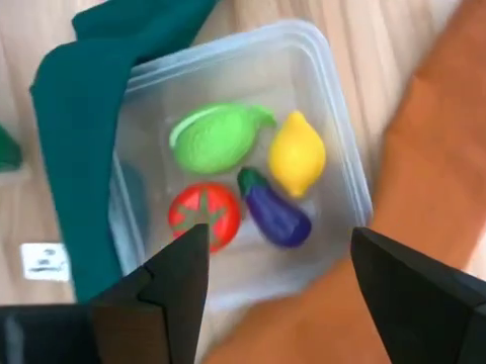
If the image is rotated 180 degrees, which side of the red tomato at column 205, row 215 does the yellow lemon end up on: left or right?
Options: left | right
left
Which way do you tap the red tomato at column 205, row 215, left or right in this view, to close the gap between it and the yellow lemon?
Options: left | right
right
If you rotated this photo by 180 degrees, would the yellow lemon be the higher of the two, compared with the red tomato at column 205, row 215?
Options: yes | no
no
